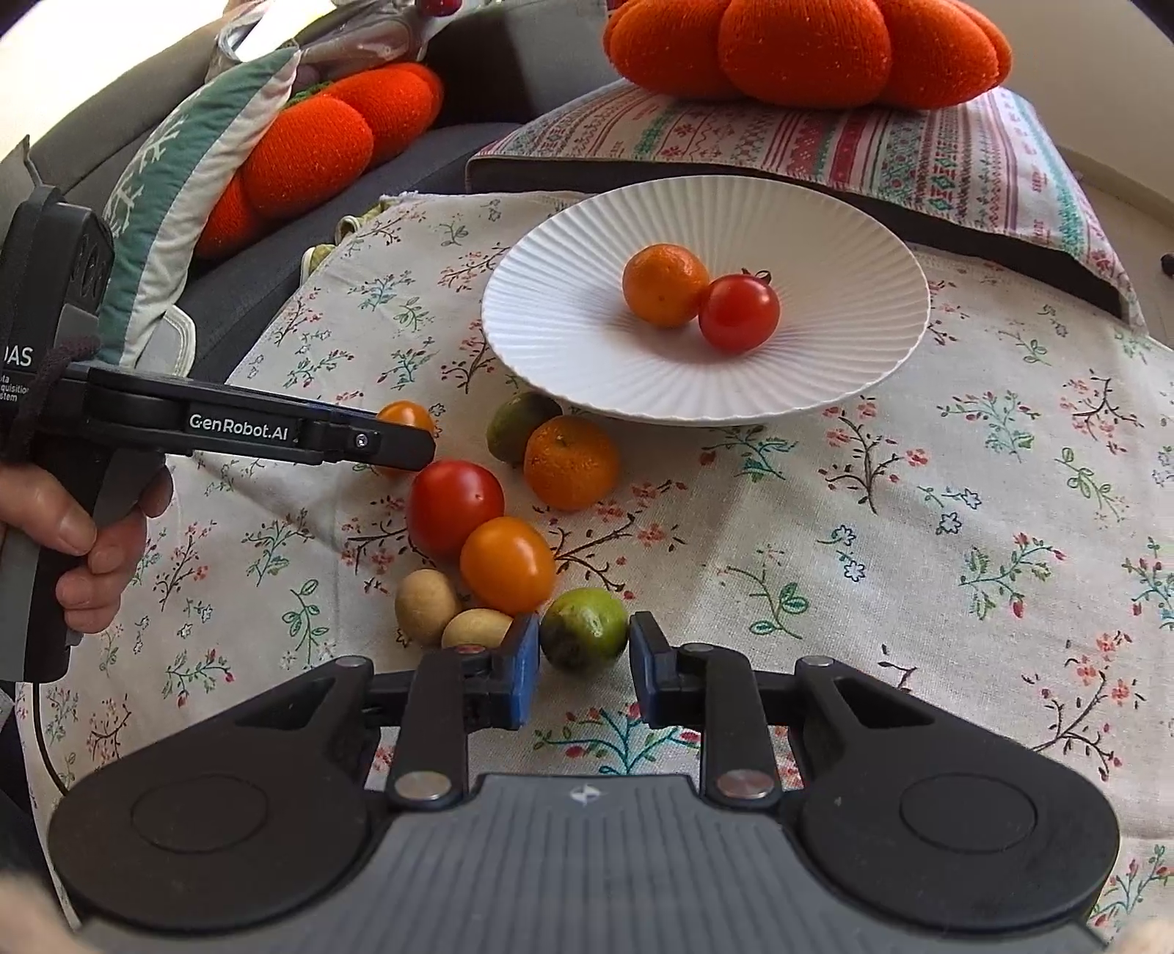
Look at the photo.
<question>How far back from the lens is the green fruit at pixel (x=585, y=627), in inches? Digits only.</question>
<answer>5.5</answer>
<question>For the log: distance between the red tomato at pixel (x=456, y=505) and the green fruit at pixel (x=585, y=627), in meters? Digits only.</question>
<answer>0.085</answer>
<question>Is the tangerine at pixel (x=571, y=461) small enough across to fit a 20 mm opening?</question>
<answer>No.</answer>
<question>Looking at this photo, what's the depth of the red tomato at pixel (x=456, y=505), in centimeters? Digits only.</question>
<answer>20.3</answer>
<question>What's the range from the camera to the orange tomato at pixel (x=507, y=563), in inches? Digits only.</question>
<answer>7.3</answer>
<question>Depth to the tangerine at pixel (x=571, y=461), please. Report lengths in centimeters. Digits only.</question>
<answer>20.1</answer>
